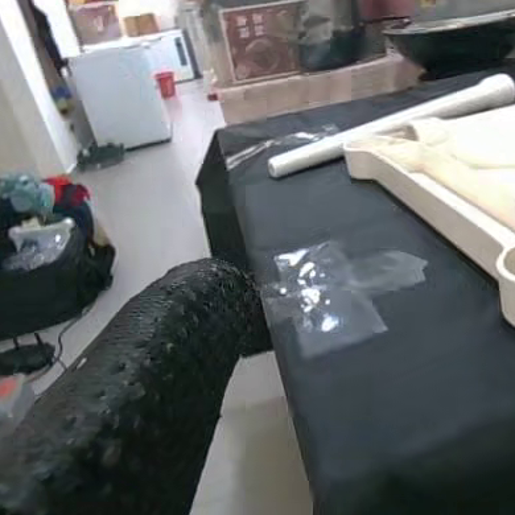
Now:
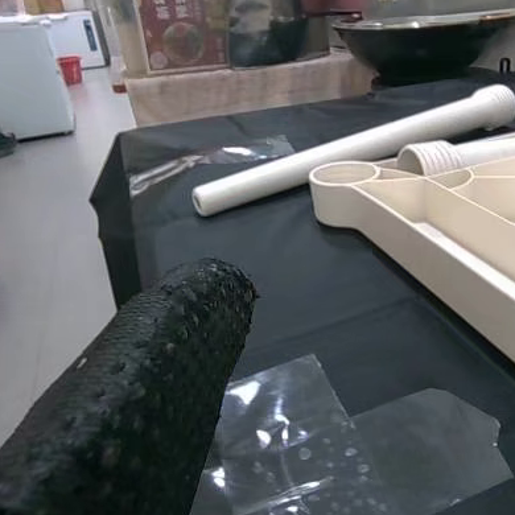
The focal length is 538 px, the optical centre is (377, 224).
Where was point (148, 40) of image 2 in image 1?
[233, 55]
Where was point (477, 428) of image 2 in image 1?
[416, 264]
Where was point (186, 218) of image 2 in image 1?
[265, 179]
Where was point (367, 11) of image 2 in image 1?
[414, 16]
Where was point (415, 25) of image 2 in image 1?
[451, 27]
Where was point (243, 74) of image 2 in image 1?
[311, 78]
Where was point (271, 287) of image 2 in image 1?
[315, 211]
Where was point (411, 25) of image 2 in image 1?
[448, 27]
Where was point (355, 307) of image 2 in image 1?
[364, 218]
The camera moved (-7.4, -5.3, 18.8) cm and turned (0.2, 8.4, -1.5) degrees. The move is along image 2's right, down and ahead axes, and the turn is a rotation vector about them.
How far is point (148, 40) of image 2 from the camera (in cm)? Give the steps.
Match in image 1: (233, 55)
Lens distortion: small
Corrected for the turn = (233, 55) rotated by (-0.2, -8.4, 1.5) degrees = (149, 43)
Shift in y = 43 - 40 = 3 px, too small to triangulate
Depth by eye ≈ 118.8 cm
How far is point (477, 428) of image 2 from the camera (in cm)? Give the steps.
Match in image 1: (416, 264)
Lens distortion: small
Corrected for the turn = (416, 264) rotated by (-0.2, -8.4, 1.5) degrees = (336, 266)
Shift in y = 266 - 428 = -162 px
Pixels from centre = 266 - 224 = 42 px
Depth = (focal length * move down - pixels from centre * move ahead) / shift = (538 * (-5.3) - 42 * 18.8) / (-162) = (-2851.4 - 789.6) / (-162) = -3641 / (-162) = 22.5 cm
